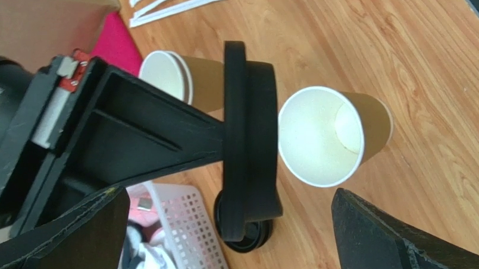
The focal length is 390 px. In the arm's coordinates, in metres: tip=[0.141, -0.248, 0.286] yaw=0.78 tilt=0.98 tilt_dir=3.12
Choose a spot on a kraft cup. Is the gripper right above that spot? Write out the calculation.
Kraft cup: at (335, 124)
Going straight down, the gripper lands at: (461, 123)
Error right in the picture ≈ -0.119 m
Error up in the picture ≈ -0.015 m
Picture right, in the arm's axes = (cos(yaw), sin(yaw)) = (cos(0.78), sin(0.78)) = (0.711, 0.703)
Picture up, in the arm's axes = (-sin(yaw), cos(yaw)) = (-0.703, 0.711)
Move = error right * picture right + error up * picture up = -0.119 * (0.711, 0.703) + (-0.015) * (-0.703, 0.711) = (-0.074, -0.094) m
New position = tip + move = (0.141, -0.248) + (-0.074, -0.094) = (0.067, -0.342) m
Length of the move = sqrt((-0.074)^2 + (-0.094)^2) = 0.120 m
Lined up (within 0.02 m)? 0.120 >= 0.02, so no
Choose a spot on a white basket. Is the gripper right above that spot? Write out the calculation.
White basket: at (192, 240)
Going straight down, the gripper lands at: (461, 123)
Error right in the picture ≈ -0.297 m
Error up in the picture ≈ -0.195 m
Picture right, in the arm's axes = (cos(yaw), sin(yaw)) = (cos(0.78), sin(0.78)) = (0.711, 0.703)
Picture up, in the arm's axes = (-sin(yaw), cos(yaw)) = (-0.703, 0.711)
Move = error right * picture right + error up * picture up = -0.297 * (0.711, 0.703) + (-0.195) * (-0.703, 0.711) = (-0.074, -0.347) m
New position = tip + move = (0.141, -0.248) + (-0.074, -0.347) = (0.067, -0.595) m
Length of the move = sqrt((-0.074)^2 + (-0.347)^2) = 0.355 m
Lined up (within 0.02 m)? 0.355 >= 0.02, so no
